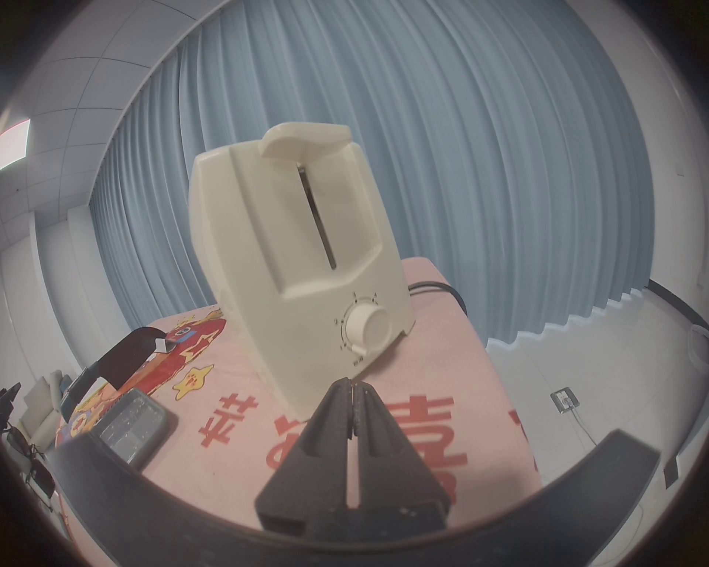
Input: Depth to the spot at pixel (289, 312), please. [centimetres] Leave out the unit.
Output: 9.0
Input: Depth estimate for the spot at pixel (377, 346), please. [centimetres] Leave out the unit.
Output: 11.0
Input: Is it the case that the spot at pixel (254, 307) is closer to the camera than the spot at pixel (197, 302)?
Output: yes
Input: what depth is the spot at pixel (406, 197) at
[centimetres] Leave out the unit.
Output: 73.7
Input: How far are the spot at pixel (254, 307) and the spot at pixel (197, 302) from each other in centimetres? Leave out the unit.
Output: 158.3
